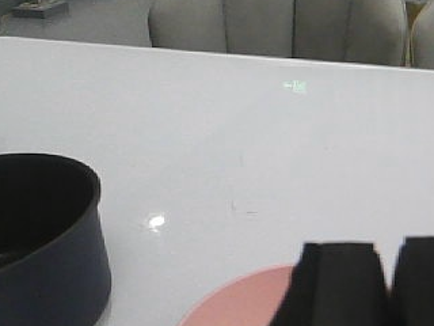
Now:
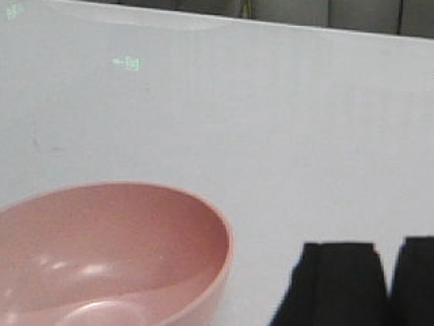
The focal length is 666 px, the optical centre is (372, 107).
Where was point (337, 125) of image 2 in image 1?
out of view
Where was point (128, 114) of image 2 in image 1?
[309, 175]
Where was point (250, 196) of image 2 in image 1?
hidden
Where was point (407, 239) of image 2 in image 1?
on the gripper
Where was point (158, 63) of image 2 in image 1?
[332, 119]
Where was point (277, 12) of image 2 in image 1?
out of view
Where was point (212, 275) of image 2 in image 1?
out of view
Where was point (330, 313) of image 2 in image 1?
on the gripper
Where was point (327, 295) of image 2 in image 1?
on the gripper
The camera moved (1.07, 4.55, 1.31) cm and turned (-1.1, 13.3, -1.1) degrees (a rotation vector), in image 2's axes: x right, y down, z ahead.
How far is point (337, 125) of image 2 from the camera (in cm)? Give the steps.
Same point in image 1: out of view, so can't triangulate
Depth by eye ≈ 62.0 cm
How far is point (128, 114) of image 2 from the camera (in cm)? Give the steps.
Same point in image 1: (309, 175)
Lens distortion: small
Without the rotation = (309, 175) rotated by (1.1, -13.3, 1.1) degrees = (146, 162)
Shift in y = 162 − 114 = 48 px
Pixels from centre = 162 − 107 = 55 px
Depth = (focal length × move down − pixels from centre × move ahead) ÷ shift = (666 × 4.55 − 55 × 1.31) ÷ 48 = (3030.3 − 72.05) ÷ 48 = 2958.25 ÷ 48 = 61.6 cm
